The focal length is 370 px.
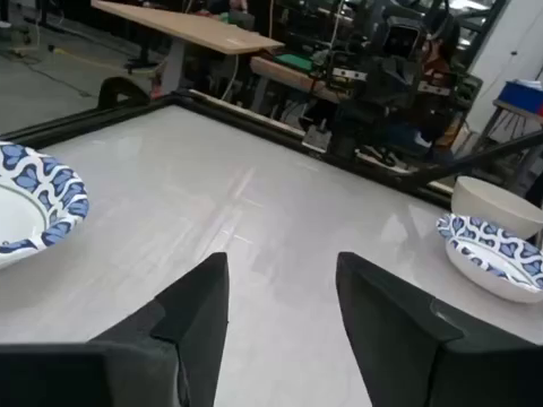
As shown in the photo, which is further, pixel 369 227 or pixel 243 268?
pixel 369 227

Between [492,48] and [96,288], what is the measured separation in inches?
158.01

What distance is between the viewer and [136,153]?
0.49 metres

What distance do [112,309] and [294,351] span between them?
142 mm

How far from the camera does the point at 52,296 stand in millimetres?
245

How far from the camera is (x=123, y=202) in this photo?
0.37 meters

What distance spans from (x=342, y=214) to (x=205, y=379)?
50.0cm

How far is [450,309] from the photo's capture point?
0.07 metres

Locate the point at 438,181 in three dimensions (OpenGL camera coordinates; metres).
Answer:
(0.338, 0.045, -0.765)

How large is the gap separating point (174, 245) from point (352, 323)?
273 millimetres

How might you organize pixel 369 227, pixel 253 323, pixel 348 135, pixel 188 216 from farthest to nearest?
pixel 348 135 > pixel 369 227 > pixel 188 216 > pixel 253 323

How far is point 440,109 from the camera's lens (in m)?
0.57

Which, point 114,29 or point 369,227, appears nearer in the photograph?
point 369,227

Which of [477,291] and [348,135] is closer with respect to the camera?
[477,291]

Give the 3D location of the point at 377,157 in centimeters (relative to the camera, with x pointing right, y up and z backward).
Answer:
(21.6, 9.4, -77.0)

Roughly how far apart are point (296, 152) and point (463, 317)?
0.71 metres

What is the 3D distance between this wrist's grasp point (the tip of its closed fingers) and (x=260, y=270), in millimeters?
256

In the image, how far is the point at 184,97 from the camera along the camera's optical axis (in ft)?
2.59

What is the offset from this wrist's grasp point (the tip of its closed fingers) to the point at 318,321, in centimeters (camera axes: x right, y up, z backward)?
(3.8, -8.5, -21.9)

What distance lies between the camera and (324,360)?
291 mm

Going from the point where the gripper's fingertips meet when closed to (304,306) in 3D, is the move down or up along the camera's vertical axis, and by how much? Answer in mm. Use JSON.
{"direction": "down", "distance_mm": 75}

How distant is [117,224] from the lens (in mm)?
340

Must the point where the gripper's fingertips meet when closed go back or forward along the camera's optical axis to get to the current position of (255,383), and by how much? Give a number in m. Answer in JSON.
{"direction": "forward", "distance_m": 0.138}

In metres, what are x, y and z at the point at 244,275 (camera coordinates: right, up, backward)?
(-0.026, -0.068, -0.345)

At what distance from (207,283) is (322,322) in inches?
10.58

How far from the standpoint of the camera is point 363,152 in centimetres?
75.6

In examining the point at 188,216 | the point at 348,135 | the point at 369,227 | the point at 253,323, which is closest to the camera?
the point at 253,323
